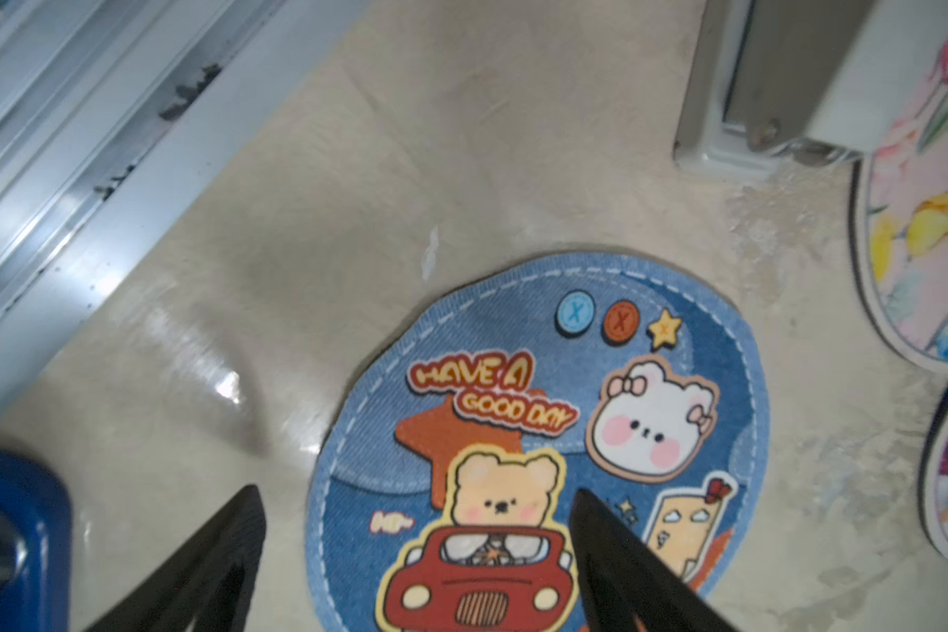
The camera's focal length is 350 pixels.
how far left or right do the fingers have to go to be in line with the blue coaster at (538, 433)
Use inches.
=> right: 1.4
How far away along the pointing direction is the blue coaster at (538, 433) from the gripper fingertips in inches? Number only.
=> 1.1
